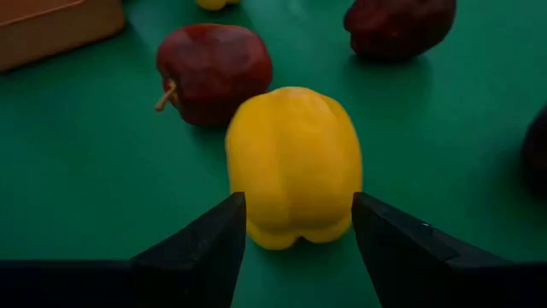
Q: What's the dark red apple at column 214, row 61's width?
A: 8.1 cm
